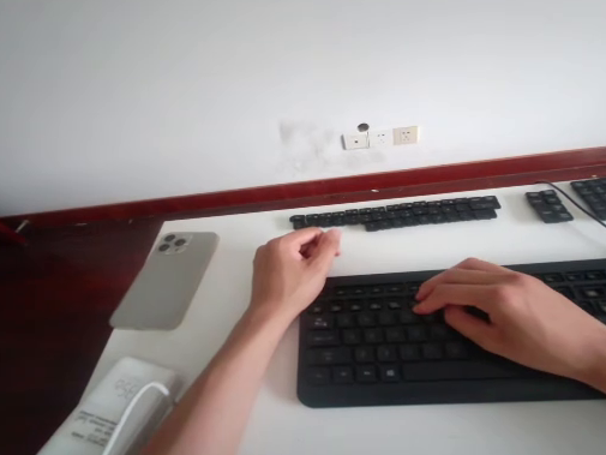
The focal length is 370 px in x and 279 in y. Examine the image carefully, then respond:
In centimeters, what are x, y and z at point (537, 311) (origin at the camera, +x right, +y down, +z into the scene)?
(16.9, 7.9, 26.3)

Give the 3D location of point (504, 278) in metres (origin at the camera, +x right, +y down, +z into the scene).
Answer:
(0.157, 0.052, 0.284)

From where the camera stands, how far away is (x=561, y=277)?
34.6cm

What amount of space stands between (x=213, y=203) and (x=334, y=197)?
549 millimetres

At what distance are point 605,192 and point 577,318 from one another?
0.265 meters

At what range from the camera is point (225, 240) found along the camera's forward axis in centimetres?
49.6

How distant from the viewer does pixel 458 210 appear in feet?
1.448

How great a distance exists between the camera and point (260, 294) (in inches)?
14.41

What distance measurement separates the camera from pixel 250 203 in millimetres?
1621

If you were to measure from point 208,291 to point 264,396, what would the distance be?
0.540 feet

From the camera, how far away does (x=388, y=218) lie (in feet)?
1.504

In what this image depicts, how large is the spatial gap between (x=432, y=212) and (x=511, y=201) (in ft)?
0.332

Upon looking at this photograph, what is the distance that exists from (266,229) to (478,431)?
1.122 feet

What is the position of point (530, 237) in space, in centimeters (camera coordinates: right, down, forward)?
(25.1, 1.4, 39.3)

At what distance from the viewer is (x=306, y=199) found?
1528 mm

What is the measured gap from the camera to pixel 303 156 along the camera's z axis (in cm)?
139.6

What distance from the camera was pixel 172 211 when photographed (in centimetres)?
170.5

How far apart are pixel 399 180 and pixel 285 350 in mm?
1211
